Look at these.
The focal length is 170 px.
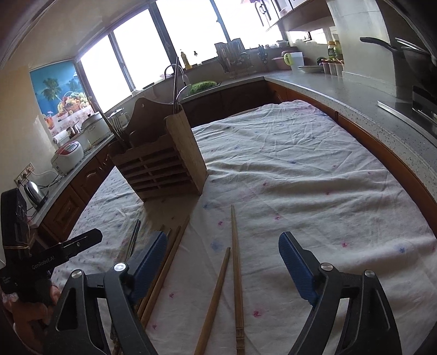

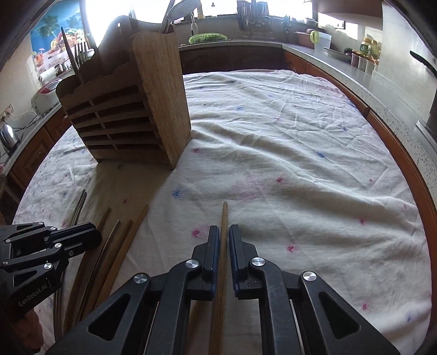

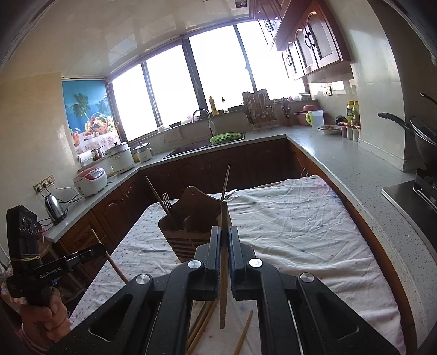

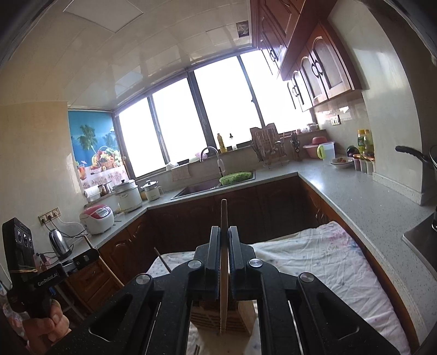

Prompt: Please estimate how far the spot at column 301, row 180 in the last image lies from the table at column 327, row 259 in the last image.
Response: 0.842 m

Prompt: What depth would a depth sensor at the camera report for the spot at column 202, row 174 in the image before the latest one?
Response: 1.493 m

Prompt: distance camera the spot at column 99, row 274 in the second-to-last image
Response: 0.390 m

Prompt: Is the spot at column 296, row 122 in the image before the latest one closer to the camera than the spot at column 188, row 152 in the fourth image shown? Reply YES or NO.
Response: YES

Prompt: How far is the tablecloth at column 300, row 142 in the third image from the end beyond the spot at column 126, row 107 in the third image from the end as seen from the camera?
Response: 0.065 m

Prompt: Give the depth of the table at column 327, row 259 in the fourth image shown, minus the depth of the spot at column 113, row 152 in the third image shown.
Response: -1.063 m

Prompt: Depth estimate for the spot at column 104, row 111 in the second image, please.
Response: 0.123 m

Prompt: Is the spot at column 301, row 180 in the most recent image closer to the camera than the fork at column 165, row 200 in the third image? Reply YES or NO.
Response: NO

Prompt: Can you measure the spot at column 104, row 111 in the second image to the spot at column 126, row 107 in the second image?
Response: 0.033 m

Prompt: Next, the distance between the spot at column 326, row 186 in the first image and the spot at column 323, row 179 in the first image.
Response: 0.011 m

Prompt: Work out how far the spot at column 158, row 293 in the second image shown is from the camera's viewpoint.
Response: 0.062 m

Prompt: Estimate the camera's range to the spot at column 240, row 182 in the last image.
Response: 1.378 m

